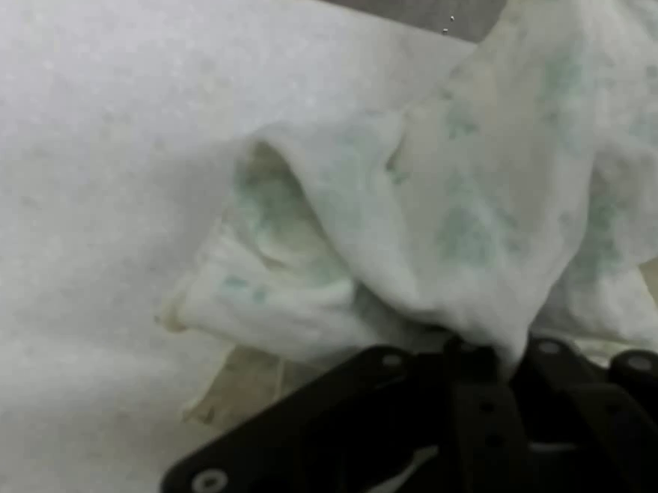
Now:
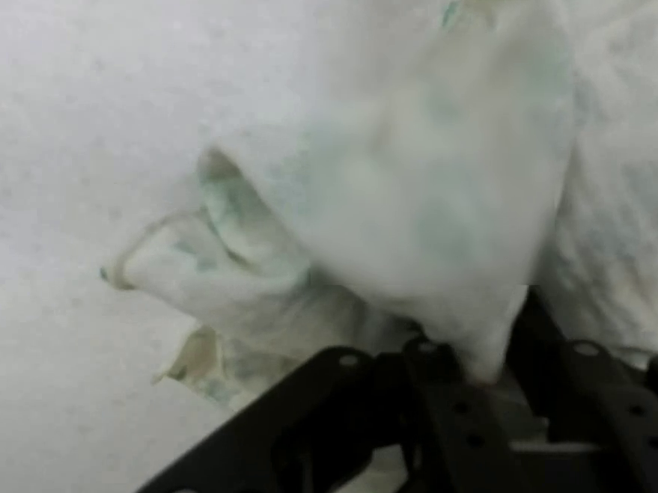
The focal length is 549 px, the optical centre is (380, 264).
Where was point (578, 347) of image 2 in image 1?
on the gripper
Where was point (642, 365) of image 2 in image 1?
on the gripper
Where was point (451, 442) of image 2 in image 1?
on the gripper
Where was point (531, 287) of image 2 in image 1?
moved
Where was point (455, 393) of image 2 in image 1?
on the gripper
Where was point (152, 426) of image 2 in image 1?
out of view
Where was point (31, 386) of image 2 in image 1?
out of view
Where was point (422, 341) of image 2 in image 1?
on the gripper
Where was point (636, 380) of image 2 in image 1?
on the gripper
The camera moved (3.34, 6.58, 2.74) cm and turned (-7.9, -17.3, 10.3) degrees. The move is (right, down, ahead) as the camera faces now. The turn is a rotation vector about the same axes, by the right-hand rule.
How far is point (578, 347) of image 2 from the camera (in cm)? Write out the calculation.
Match in image 1: it moves with the camera, so can't triangulate
Depth by eye ≈ 12.8 cm
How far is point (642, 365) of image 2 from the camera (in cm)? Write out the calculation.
Match in image 1: it moves with the camera, so can't triangulate
Depth by eye ≈ 14.2 cm
